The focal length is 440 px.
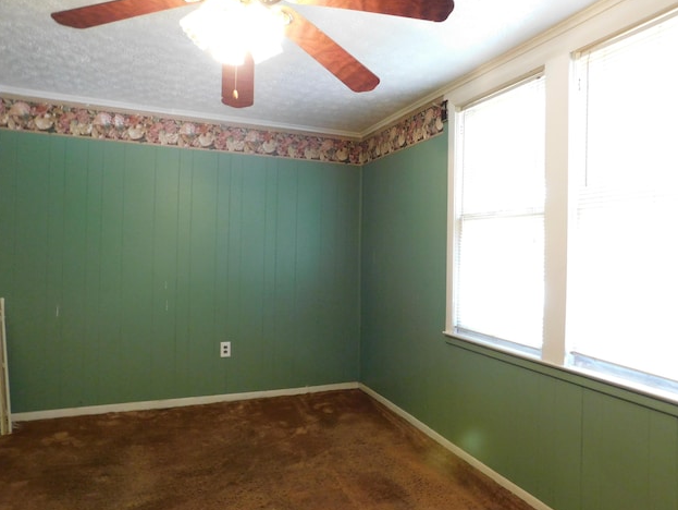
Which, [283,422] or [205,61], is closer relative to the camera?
[205,61]

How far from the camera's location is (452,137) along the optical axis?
276 cm

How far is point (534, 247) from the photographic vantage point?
7.26ft

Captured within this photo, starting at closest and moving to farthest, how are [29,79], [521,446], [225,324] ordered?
[521,446], [29,79], [225,324]

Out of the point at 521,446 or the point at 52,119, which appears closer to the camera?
the point at 521,446

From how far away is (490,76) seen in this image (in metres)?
2.48

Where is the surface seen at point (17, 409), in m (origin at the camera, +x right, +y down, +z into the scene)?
(-2.26, 1.08, 3.10)

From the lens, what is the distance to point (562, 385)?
2023mm

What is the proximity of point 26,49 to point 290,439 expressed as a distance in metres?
2.75

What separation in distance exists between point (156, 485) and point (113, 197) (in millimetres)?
2038

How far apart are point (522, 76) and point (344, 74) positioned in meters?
1.21

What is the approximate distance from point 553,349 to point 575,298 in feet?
0.86

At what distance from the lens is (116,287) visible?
10.9ft

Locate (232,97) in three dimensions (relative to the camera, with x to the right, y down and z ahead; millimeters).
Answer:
(-397, -586, 1637)

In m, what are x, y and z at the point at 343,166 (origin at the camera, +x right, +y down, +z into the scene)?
(0.04, -0.80, 3.95)

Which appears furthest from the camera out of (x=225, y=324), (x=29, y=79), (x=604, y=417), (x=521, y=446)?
(x=225, y=324)

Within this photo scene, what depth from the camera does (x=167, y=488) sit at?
228cm

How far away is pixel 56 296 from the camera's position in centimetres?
317

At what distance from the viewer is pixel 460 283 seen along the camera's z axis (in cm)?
273

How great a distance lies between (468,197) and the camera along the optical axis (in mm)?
2667

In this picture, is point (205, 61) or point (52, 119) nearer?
point (205, 61)

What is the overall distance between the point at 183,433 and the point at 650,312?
109 inches

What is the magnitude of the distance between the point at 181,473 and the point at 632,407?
7.34 feet
